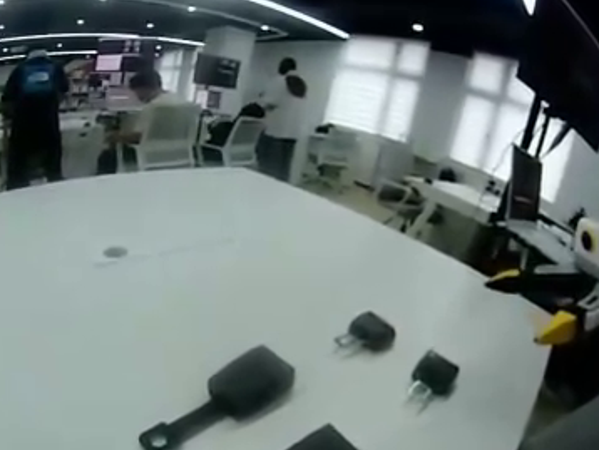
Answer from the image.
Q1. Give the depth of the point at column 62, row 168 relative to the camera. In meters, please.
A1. Depth: 2.49 metres.

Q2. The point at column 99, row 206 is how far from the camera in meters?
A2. Roughly 0.71 metres from the viewpoint.

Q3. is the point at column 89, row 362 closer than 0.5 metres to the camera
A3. Yep

